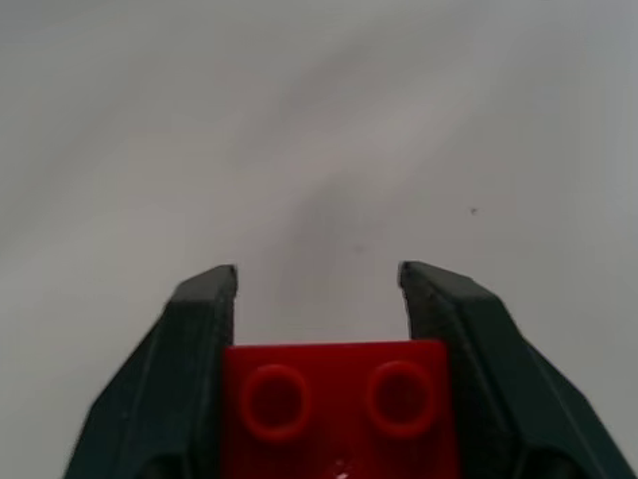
The spot at pixel <286, 101> farther than the spot at pixel <604, 444> by, in mm? Leave out the unit.
109
Along the viewing direction, how far away is the spot at pixel <308, 460>, in mm? Leave out the unit.
67
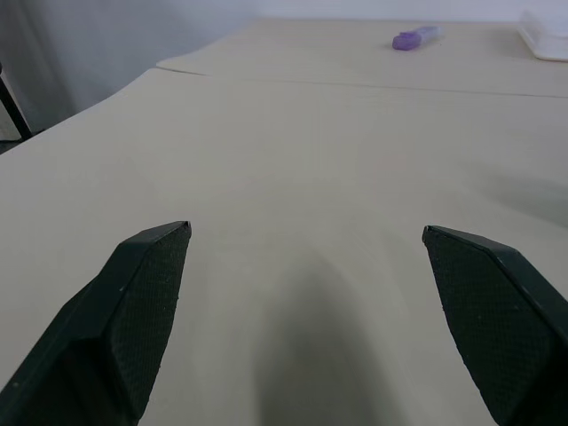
The spot at pixel <256, 275> farther than the spot at pixel <460, 342> by, in mm? Leave out the unit.
50
Along the viewing direction, how far away is the spot at pixel <270, 322>, in mm? Leave out the unit.
119
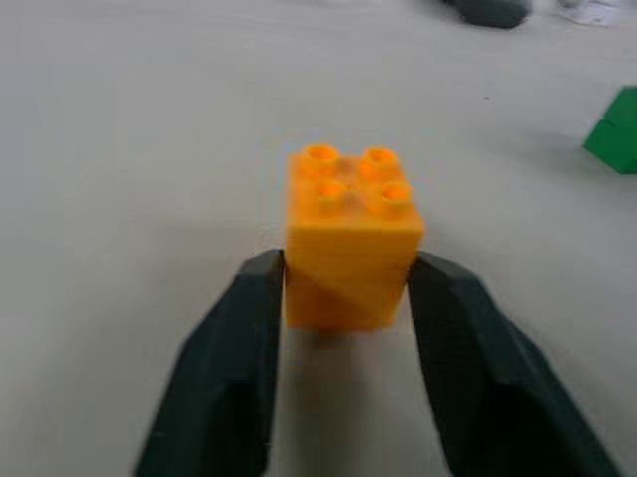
Along the viewing direction, how far away is the spot at pixel <362, 428>, in mm? Leave out the unit.
84
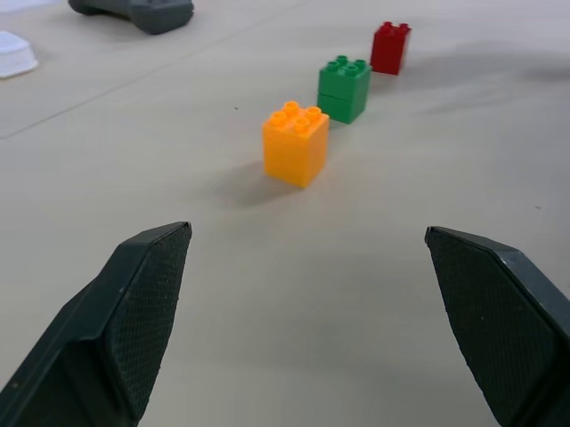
Along the viewing direction, how far away is the spot at pixel <517, 383>, in mm? Leave out the unit.
64
